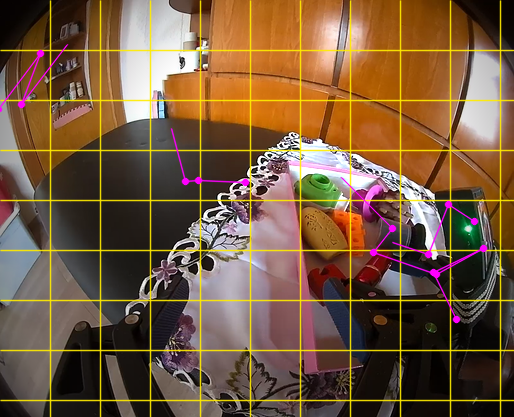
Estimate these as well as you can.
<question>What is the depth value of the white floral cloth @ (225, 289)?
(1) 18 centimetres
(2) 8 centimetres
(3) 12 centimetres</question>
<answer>(1) 18 centimetres</answer>
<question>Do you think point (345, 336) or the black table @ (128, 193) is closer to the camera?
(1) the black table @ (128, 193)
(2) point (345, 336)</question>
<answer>(2) point (345, 336)</answer>
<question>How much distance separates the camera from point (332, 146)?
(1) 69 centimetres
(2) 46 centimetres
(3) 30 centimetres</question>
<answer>(2) 46 centimetres</answer>
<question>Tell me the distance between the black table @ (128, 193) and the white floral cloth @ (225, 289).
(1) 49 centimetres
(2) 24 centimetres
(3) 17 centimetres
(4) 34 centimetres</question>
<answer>(2) 24 centimetres</answer>
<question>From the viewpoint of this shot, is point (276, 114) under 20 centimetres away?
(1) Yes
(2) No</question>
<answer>(2) No</answer>
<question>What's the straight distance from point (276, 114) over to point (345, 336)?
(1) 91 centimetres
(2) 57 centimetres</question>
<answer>(2) 57 centimetres</answer>
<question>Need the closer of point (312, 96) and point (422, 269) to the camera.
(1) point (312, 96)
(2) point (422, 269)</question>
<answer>(2) point (422, 269)</answer>
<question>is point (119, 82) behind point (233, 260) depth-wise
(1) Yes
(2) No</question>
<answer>(1) Yes</answer>
